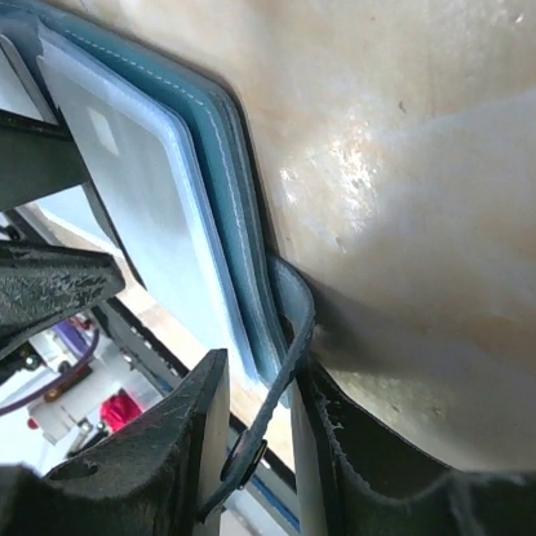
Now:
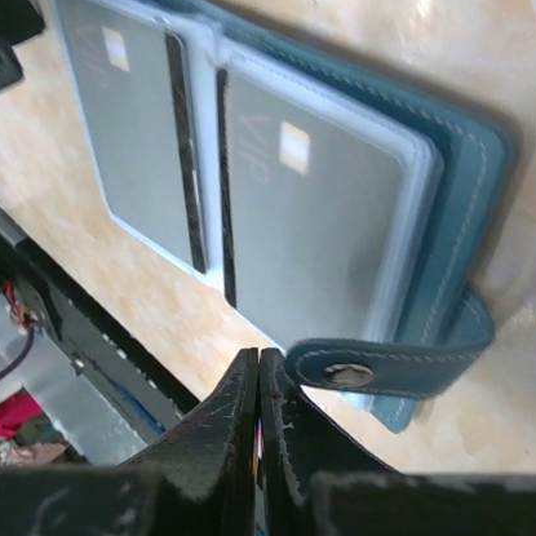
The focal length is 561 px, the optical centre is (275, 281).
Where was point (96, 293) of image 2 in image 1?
hidden
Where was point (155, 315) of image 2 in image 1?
[145, 302]
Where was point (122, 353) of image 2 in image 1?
[147, 343]
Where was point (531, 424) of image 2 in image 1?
[383, 374]
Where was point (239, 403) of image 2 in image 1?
on the gripper
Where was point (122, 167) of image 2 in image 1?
hidden
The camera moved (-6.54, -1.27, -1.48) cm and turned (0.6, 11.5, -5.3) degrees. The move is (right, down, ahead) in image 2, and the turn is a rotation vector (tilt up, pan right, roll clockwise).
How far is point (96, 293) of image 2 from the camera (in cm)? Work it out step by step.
Same point in image 1: hidden, so can't triangulate
Depth ≈ 35.4 cm
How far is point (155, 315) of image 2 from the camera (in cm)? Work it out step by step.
Same point in image 1: (145, 302)
Lens distortion: small
With the camera's turn undone = (145, 302) rotated by (-0.6, -11.5, 5.3) degrees = (17, 291)
Shift in x = 17 − 155 = -138 px
Pixels from centre = 17 − 275 = -258 px
Depth = (focal length × move right − pixels from centre × move ahead) ÷ shift = (561 × (-6.54) − (-258) × (-1.48)) ÷ (-138) = (-3668.94 − 381.84) ÷ (-138) = -4050.78 ÷ (-138) = 29.4 cm
